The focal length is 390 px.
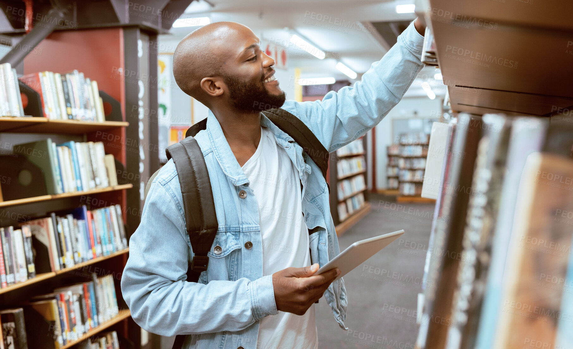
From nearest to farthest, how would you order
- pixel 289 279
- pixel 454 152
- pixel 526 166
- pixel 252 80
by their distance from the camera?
pixel 526 166 → pixel 454 152 → pixel 289 279 → pixel 252 80

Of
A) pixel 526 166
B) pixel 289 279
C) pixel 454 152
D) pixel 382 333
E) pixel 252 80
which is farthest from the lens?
pixel 382 333

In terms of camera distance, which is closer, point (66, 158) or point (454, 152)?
point (454, 152)

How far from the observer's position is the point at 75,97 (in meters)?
2.37

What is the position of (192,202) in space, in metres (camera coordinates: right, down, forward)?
(-0.25, 0.08, 1.03)

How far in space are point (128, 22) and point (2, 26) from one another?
0.99 meters

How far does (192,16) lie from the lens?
5.14 metres

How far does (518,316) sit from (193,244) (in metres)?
0.92

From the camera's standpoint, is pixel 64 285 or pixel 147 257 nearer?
pixel 147 257

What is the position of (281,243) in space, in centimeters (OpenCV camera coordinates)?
(-1, 21, 117)

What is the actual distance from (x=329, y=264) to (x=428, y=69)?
796cm

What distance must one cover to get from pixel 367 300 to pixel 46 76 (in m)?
3.17

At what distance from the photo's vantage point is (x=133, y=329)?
2.78 meters

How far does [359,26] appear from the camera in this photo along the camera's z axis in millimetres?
5781

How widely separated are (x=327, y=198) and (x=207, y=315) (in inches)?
21.9

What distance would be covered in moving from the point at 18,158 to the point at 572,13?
2518mm

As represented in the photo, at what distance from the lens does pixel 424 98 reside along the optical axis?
12648mm

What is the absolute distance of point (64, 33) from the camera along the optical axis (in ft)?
9.21

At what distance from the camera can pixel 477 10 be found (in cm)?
31

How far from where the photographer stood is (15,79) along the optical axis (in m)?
2.04

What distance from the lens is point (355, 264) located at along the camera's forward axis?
1079 mm

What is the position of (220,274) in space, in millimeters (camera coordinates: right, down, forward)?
(-186, 279, 1083)

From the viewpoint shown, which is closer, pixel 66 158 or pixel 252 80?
pixel 252 80
